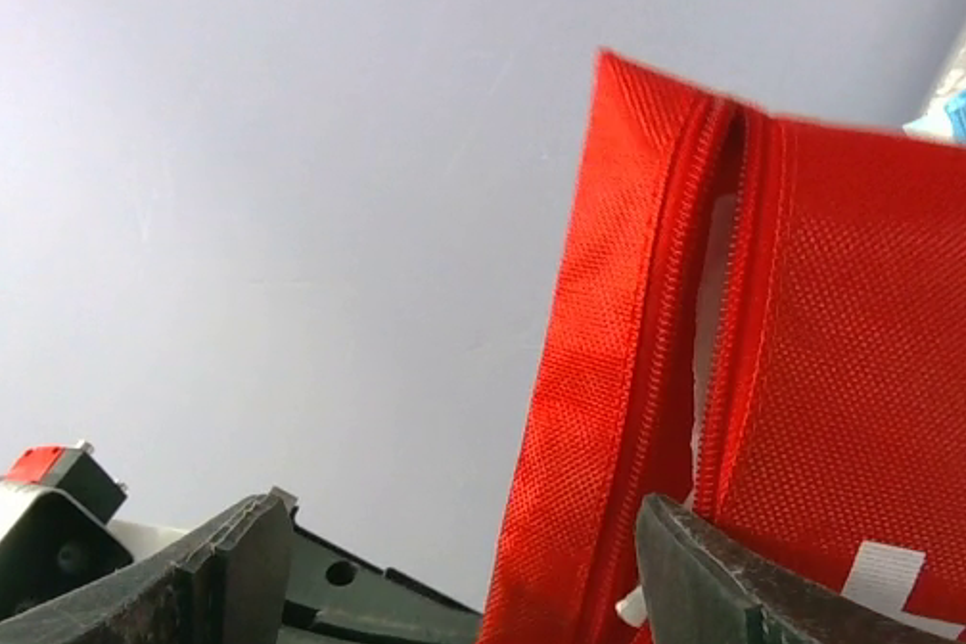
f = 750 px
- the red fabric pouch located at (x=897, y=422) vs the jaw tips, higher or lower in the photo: higher
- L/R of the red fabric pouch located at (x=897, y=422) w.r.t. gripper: right
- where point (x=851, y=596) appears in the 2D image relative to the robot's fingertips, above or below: below
